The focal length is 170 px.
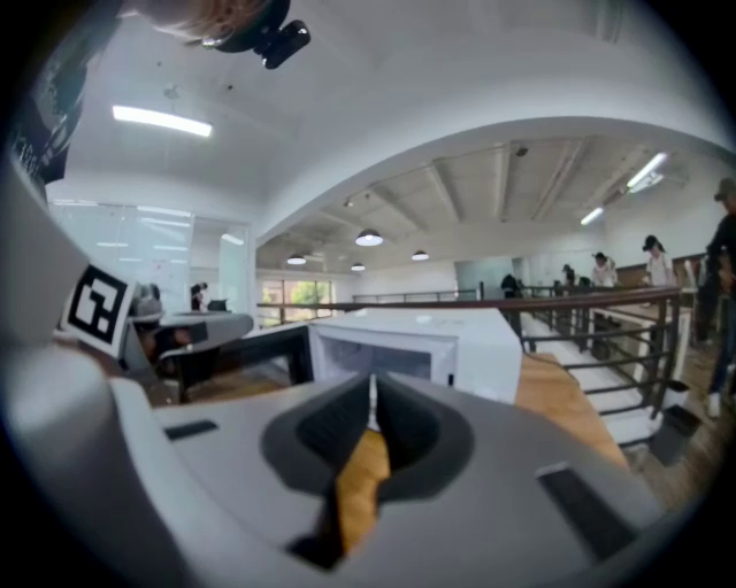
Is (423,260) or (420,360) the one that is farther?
(423,260)

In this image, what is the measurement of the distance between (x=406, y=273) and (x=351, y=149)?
446.8 centimetres

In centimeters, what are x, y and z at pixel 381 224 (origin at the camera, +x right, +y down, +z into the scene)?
(28.5, -203.2, 515.1)

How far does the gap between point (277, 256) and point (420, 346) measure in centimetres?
569.6

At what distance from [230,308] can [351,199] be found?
10.550 feet

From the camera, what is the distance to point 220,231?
2.481 metres

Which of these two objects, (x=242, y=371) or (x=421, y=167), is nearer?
(x=242, y=371)

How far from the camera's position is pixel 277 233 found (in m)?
2.542

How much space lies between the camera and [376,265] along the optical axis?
19.459 ft

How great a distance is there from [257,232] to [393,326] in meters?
3.347

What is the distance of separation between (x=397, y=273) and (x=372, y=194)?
2803mm

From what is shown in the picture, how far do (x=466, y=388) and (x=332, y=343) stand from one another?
1.237 feet

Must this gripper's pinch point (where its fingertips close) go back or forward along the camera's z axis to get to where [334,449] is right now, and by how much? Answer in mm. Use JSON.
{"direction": "back", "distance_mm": 38}

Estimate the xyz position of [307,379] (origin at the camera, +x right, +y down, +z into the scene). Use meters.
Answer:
(-0.162, 0.226, 0.394)

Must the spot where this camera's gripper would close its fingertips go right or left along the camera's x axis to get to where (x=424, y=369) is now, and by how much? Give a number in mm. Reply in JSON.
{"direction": "right", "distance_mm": 178}

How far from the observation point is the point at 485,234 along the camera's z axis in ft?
14.416

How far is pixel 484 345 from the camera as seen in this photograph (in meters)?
0.189

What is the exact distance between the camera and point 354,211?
4459 mm

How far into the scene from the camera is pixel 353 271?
5.914 m

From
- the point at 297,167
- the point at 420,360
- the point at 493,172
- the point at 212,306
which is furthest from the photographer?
the point at 493,172

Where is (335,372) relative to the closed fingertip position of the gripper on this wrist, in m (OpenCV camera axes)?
(-0.104, 0.197, 0.382)

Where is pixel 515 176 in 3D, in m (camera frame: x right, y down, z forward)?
(2.916, -2.316, 2.522)

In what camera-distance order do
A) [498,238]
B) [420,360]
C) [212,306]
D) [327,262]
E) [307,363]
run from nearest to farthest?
[307,363] < [420,360] < [212,306] < [498,238] < [327,262]

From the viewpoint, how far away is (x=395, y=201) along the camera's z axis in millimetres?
4007

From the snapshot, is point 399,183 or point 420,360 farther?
point 399,183

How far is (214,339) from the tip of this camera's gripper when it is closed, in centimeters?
14.0

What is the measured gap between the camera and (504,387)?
16.8 cm
